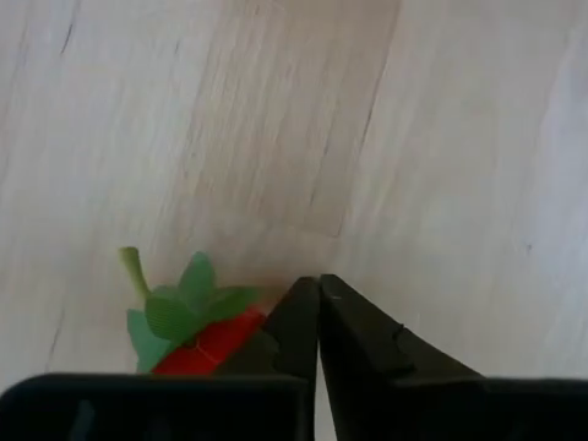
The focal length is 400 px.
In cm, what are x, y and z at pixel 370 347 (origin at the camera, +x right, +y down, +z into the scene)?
(1.3, 2.1, 6.6)

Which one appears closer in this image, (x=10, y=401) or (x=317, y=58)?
(x=10, y=401)

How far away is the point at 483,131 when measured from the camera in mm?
105

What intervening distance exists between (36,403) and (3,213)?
0.079m

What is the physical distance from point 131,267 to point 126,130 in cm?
3.4

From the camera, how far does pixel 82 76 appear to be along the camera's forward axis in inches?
3.69

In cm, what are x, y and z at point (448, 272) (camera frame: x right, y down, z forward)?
(4.0, 1.4, 10.6)

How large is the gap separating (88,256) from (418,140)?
0.089 meters

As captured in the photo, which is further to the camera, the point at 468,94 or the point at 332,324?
the point at 468,94

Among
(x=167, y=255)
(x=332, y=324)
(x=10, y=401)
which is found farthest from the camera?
(x=167, y=255)

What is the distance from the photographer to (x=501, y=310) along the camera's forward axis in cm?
10.9

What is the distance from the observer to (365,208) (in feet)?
0.338

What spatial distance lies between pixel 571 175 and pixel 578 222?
0.49 inches

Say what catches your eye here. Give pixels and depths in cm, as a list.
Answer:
- small red toy strawberry (203, 350): 9.4 cm

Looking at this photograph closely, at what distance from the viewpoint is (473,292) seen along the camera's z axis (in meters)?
0.107

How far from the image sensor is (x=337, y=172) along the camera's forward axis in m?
0.102

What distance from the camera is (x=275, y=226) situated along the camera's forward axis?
101 mm

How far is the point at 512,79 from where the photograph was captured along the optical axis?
105 mm
